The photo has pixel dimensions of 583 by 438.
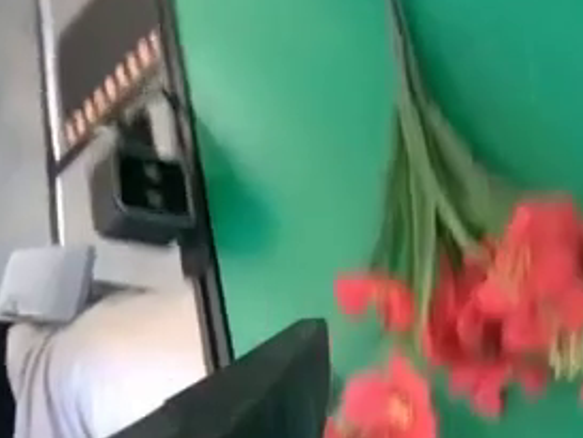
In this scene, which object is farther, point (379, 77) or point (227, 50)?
point (227, 50)

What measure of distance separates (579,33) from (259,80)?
0.634ft

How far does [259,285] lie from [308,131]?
82mm

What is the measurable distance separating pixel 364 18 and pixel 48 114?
2751 mm

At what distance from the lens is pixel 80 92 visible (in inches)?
105.90

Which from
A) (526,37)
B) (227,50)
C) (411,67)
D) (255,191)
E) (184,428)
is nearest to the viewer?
(184,428)

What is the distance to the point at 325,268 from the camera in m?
0.329

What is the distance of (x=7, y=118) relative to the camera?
3.176 m

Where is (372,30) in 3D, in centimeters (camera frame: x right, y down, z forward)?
(4.0, -9.2, 33.9)

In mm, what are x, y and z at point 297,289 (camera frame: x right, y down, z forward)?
(4, 34, 340)

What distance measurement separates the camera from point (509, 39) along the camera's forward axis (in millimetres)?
276

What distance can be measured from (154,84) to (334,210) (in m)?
0.197

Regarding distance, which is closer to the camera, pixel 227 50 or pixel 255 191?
pixel 255 191

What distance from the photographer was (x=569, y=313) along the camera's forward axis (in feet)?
0.635

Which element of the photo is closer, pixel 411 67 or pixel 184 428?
pixel 184 428

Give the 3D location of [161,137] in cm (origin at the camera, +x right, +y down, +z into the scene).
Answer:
(-7.6, -4.9, 44.5)

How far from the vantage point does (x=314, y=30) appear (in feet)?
1.220

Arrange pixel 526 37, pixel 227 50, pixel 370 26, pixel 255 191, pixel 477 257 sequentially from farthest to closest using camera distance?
pixel 227 50 → pixel 255 191 → pixel 370 26 → pixel 526 37 → pixel 477 257

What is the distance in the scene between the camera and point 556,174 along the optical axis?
0.247m

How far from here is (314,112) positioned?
1.175 feet

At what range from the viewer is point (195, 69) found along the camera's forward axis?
1.483 feet

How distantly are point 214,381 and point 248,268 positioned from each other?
29.0 centimetres

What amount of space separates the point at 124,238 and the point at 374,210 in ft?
0.496
